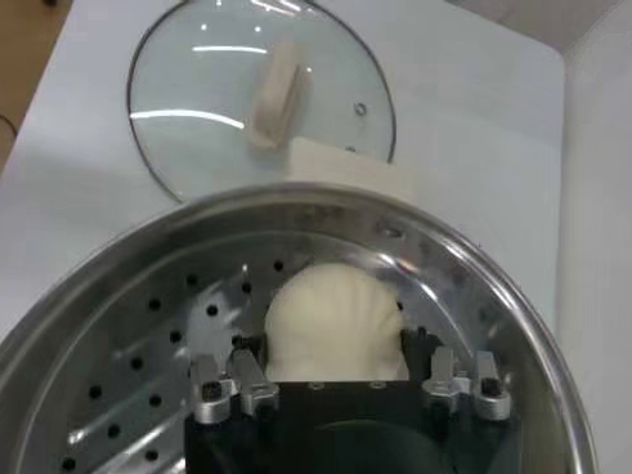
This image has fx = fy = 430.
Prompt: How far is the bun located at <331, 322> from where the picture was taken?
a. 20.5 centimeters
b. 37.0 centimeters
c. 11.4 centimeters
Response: a

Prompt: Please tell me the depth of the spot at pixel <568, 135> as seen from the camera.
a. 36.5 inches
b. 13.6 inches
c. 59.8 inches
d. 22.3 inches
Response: d

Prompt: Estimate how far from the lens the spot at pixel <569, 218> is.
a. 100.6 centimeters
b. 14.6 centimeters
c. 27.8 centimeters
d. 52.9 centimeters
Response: d

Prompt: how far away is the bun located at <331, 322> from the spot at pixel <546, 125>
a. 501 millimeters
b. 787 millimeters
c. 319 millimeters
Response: a

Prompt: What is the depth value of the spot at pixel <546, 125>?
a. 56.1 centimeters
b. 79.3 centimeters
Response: a

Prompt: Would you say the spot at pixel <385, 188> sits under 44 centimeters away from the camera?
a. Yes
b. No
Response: a

